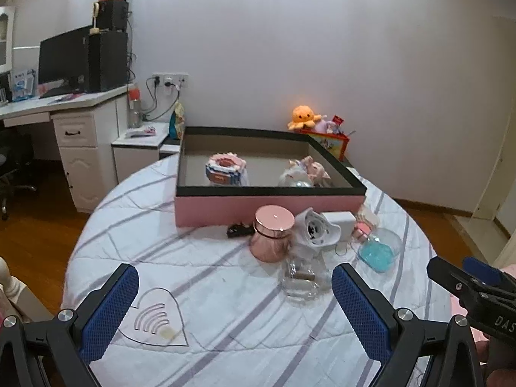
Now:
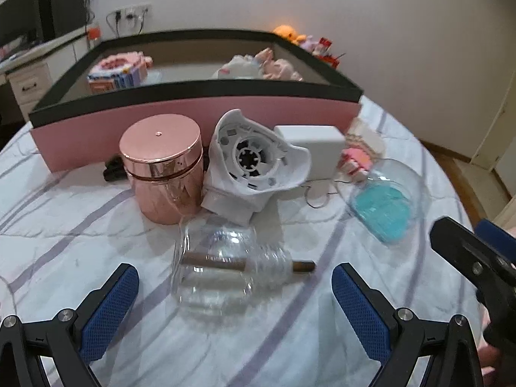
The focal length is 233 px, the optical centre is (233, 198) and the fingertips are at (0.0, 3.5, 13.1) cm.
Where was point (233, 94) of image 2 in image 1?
[301, 195]
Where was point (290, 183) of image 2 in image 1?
[331, 242]
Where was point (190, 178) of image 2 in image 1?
[287, 239]
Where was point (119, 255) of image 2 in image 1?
[250, 276]
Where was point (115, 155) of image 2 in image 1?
[235, 223]
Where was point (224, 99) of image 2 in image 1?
[296, 197]
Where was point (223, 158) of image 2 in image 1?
[304, 230]
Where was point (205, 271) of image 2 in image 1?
[296, 281]
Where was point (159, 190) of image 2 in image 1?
[270, 244]
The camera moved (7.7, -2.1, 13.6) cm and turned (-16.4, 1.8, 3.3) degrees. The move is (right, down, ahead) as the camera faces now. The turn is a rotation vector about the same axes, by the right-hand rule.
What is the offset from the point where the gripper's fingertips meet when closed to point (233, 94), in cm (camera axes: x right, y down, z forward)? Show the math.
Same point in image 1: (301, 195)
Lens distortion: small
Corrected for the turn = (301, 195) rotated by (16.4, -1.8, -3.3) degrees = (294, 123)
Shift in x = 294 - 233 = 61 px
Pixels from centre = 294 - 233 = 61 px
Depth = (focal length × move right - pixels from centre × move ahead) / shift = (233 × 7.7 - 61 × 13.6) / 61 = (1794.1 - 829.6) / 61 = 964.5 / 61 = 15.8 cm
Right of the camera ≈ 0.0 cm
Down from the camera ≈ -7.5 cm
From the fingertips = (right, down, depth) - fingertips = (0.0, -7.5, 15.8) - (0.0, 3.5, 13.1) = (0.0, -11.0, 2.7) cm
Would the fingertips close on that exact spot? no
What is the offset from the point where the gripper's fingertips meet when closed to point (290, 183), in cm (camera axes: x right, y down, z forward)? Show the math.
Same point in image 1: (331, 242)
Lens distortion: too large to triangulate
Depth by eye ≈ 12.3 cm
Right of the camera = (x - centre x) × depth / focal length = (290 - 233) × 12.3 / 233 = 3.0 cm
Down from the camera = (y - centre y) × depth / focal length = (183 - 198) × 12.3 / 233 = -0.8 cm
From the fingertips = (right, down, depth) - fingertips = (3.0, -0.8, 12.3) - (0.0, 3.5, 13.1) = (3.0, -4.3, -0.8) cm
Would the fingertips close on that exact spot? no
